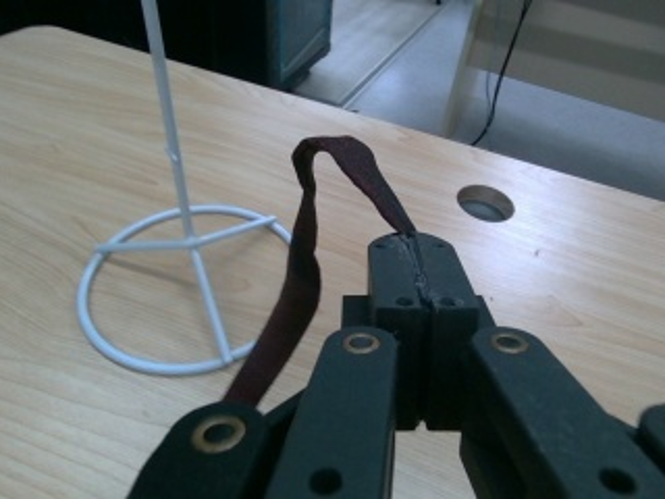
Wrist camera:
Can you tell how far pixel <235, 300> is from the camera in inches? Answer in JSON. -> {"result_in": 11.0}
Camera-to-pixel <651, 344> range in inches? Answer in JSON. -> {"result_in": 11.0}
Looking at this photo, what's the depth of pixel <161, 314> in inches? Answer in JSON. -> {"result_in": 10.7}
